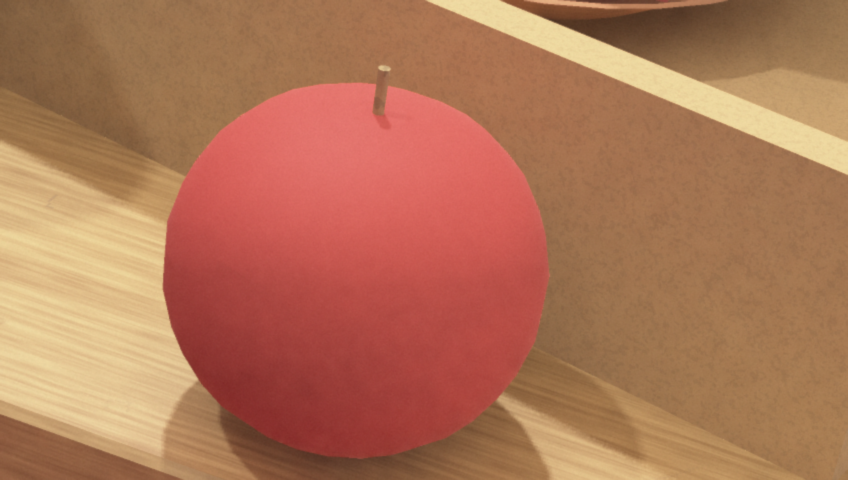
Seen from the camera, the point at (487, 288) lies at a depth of 40 cm.
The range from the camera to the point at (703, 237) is 44 cm.
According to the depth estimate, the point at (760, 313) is 44 cm from the camera.
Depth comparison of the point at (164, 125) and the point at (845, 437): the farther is the point at (164, 125).
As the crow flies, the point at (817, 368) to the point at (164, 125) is 19 cm.
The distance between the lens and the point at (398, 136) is 40 cm.
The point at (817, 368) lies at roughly 44 cm from the camera.
